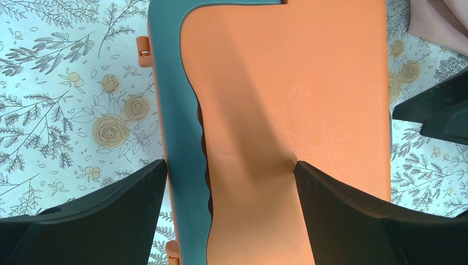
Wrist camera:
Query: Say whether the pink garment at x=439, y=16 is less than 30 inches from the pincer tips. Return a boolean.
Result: true
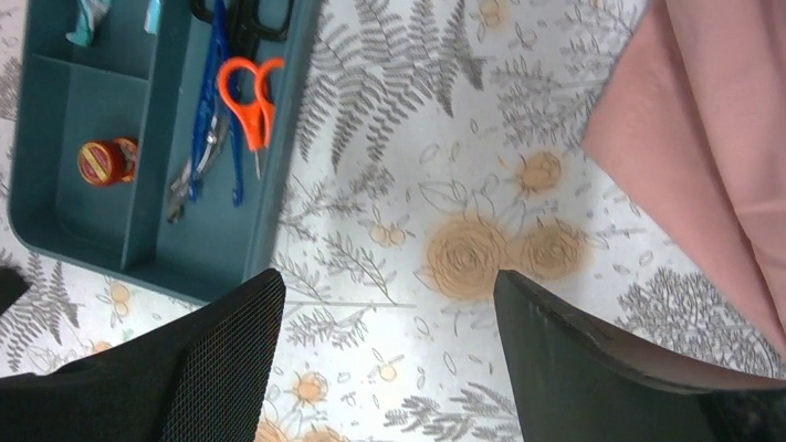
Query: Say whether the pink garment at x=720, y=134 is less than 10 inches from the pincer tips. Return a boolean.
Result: true
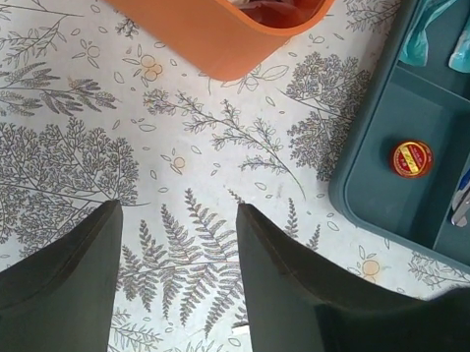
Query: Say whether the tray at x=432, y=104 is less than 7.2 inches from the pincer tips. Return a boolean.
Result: false
